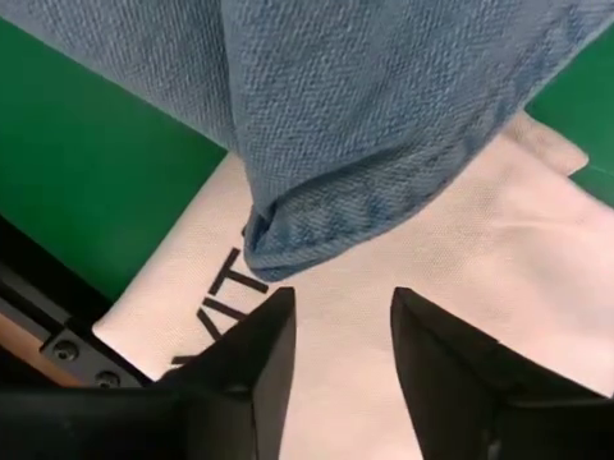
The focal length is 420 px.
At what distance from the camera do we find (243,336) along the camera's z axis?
7.5cm

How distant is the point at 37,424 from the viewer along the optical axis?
3.5 centimetres

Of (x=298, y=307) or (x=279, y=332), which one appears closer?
(x=279, y=332)

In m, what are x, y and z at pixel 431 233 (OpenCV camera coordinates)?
(0.047, 0.001, 0.157)

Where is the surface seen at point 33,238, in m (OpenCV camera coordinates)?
(-0.111, 0.003, 0.163)

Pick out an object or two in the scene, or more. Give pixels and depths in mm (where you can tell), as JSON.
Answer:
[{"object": "tote", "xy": [481, 274], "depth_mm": 165}, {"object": "jeans", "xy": [353, 142]}]

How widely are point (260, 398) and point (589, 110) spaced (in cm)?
16.3

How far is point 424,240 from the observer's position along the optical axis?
158 millimetres

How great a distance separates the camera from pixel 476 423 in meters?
0.063

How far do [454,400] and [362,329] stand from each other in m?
0.100

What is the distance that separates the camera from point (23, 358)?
17.6 cm

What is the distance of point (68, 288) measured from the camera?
0.533 feet

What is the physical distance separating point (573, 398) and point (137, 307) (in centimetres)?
13.9

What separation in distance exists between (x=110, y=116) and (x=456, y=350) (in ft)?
0.455

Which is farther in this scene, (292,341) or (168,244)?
(168,244)

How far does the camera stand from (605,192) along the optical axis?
0.169m

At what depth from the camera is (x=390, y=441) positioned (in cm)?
18.7

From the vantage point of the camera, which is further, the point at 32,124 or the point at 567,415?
the point at 32,124
